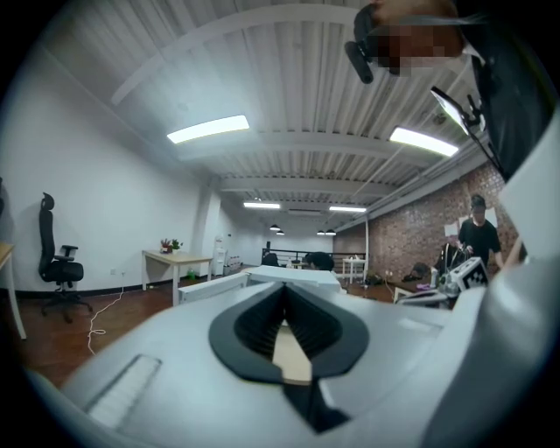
Question: how far apart the point at (381, 133) and the point at (250, 165)
Options: 2.4 ft | 9.0 ft | 1.3 ft | 4.7 ft
Answer: 9.0 ft

Question: depth of the point at (225, 213)
Options: 10.1 ft | 14.6 ft | 30.9 ft | 21.3 ft
Answer: 14.6 ft

Question: How far away does the point at (311, 206) sit from the point where this was shot?
Options: 26.2 ft | 41.6 ft | 65.9 ft | 16.5 ft
Answer: 16.5 ft

